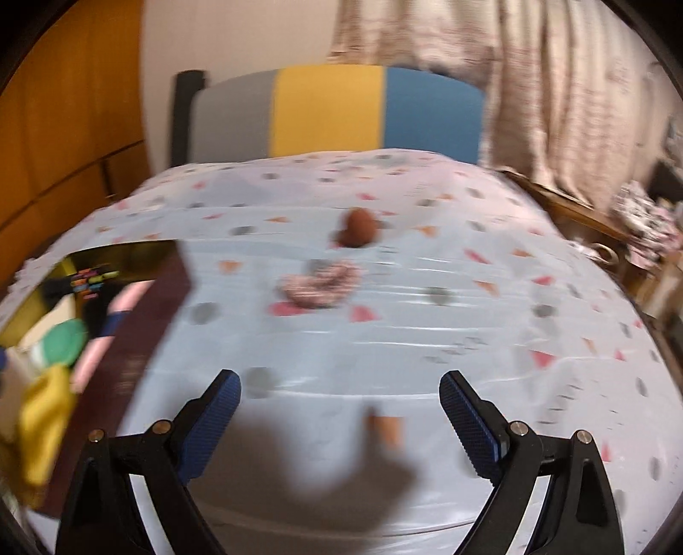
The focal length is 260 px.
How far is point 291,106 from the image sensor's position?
2.389 ft

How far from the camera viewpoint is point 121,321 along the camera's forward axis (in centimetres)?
13.8

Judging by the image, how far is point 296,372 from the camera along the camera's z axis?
189mm

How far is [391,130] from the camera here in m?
0.746

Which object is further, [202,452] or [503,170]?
[503,170]

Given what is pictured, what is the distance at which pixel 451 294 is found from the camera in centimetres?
26.7

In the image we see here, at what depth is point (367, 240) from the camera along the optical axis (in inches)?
12.43

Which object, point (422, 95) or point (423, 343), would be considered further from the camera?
point (422, 95)

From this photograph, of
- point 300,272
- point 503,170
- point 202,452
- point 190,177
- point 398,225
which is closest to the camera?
point 202,452

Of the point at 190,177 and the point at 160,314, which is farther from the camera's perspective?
the point at 190,177

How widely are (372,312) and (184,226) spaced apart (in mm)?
339

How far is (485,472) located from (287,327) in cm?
18.7

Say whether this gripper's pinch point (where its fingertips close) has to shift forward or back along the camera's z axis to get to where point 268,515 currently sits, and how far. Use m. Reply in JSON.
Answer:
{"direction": "back", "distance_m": 0.021}

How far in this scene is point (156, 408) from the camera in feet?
0.483

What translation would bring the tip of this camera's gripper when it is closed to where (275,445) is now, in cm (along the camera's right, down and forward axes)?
(-4.1, 5.7, 1.6)

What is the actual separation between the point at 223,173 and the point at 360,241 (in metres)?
0.422

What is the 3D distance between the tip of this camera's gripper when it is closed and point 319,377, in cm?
6.5

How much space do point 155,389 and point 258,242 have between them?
0.223m

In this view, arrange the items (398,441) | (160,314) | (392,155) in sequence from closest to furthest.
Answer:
1. (398,441)
2. (160,314)
3. (392,155)

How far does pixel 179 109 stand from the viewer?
2.566 feet

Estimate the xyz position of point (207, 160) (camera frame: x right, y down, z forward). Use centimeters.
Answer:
(-52.4, -54.8, 84.5)

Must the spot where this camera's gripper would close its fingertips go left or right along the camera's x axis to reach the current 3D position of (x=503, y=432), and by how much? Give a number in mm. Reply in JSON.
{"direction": "right", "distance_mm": 52}

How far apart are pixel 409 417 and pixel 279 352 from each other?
110 millimetres

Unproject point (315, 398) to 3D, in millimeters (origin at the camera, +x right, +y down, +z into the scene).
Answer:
(-16, 70, 175)

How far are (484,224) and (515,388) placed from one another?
31.1 centimetres

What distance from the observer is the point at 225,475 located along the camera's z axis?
0.402 feet

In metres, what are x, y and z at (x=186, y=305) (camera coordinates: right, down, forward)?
(-0.154, 0.007, 0.233)
